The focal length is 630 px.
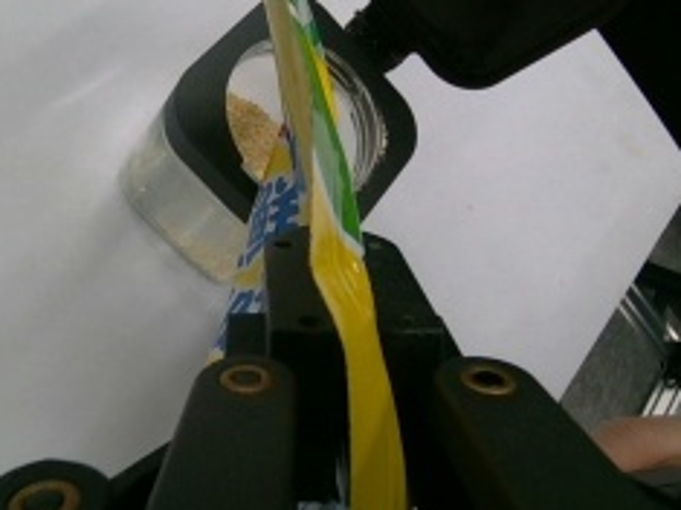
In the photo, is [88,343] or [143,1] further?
[143,1]

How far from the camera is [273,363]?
0.077m

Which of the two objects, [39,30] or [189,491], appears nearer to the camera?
[189,491]

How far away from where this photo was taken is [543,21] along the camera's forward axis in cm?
19.5

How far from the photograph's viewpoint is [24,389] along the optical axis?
8.56 inches

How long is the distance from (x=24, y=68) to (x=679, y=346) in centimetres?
159.4

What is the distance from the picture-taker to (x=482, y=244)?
0.350 m

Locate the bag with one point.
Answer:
[331, 215]

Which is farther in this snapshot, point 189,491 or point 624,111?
point 624,111

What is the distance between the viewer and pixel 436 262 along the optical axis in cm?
33.1

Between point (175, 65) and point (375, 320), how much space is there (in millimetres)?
222

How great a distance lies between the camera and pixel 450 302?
0.331m

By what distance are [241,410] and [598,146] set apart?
0.395 metres

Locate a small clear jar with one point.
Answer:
(230, 172)

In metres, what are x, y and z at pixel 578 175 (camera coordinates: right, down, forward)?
(0.142, -0.048, 0.400)

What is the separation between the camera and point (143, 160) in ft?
0.775

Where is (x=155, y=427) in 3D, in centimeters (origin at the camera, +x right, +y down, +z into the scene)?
(-7.4, 6.9, 24.0)

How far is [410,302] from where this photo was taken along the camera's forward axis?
0.296ft

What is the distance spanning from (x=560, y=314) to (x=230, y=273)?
20.5cm
